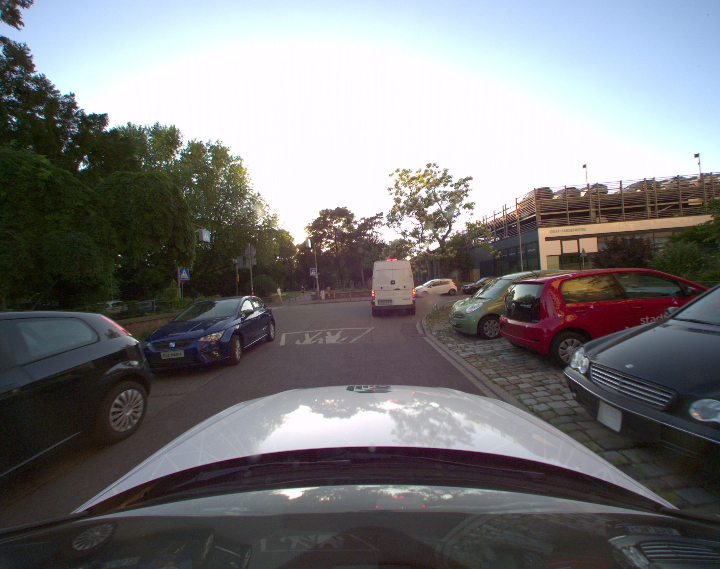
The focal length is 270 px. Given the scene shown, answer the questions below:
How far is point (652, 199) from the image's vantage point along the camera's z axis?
1181 inches

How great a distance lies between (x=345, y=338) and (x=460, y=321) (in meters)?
3.26

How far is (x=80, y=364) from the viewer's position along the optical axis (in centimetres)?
249

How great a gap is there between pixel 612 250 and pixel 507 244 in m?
22.7

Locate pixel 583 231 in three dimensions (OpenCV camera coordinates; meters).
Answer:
(21.59, -5.02, 26.62)

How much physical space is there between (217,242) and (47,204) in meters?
29.1

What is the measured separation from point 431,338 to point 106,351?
6.77m

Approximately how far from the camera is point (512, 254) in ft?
105

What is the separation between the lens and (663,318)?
3.10 m

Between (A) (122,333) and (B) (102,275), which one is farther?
(B) (102,275)

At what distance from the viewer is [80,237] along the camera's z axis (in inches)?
281

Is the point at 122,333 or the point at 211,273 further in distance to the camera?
the point at 211,273

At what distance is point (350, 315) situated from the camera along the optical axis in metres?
13.8

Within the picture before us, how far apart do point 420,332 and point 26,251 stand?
33.8ft

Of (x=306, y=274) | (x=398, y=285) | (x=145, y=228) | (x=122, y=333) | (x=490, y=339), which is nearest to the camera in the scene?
(x=122, y=333)

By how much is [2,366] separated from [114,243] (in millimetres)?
7669

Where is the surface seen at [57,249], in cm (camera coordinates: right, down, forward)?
(-771, -83, 675)

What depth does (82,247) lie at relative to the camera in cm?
702

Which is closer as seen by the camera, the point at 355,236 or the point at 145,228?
the point at 145,228

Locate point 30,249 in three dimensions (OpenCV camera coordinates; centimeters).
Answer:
(-795, -79, 641)

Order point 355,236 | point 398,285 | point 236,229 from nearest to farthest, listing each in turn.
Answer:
1. point 398,285
2. point 236,229
3. point 355,236

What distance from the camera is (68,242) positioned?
6.86 meters

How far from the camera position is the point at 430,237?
2571 centimetres
